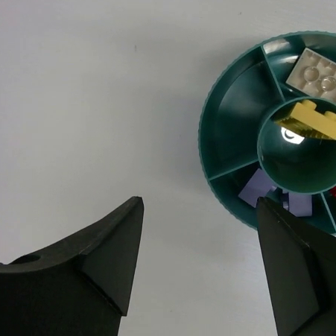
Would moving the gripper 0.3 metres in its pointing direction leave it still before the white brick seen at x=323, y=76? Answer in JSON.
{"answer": false}

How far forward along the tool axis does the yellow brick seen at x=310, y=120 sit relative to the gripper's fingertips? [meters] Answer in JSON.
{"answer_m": 0.053}

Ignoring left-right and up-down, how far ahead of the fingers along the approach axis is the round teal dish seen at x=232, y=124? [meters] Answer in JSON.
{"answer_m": 0.131}

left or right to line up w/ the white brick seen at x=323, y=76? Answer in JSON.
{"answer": "right"}

